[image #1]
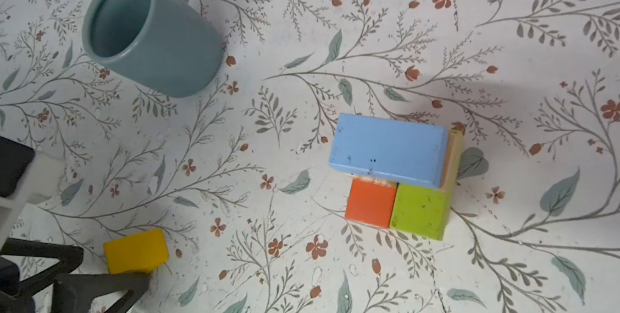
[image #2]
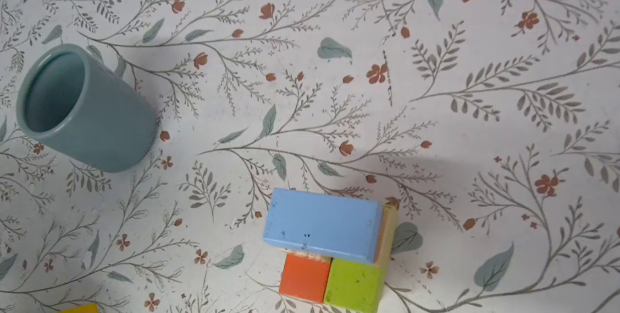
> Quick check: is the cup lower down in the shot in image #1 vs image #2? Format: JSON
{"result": "no"}
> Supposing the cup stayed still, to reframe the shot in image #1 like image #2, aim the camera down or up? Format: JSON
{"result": "up"}
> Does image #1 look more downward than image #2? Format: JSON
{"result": "yes"}
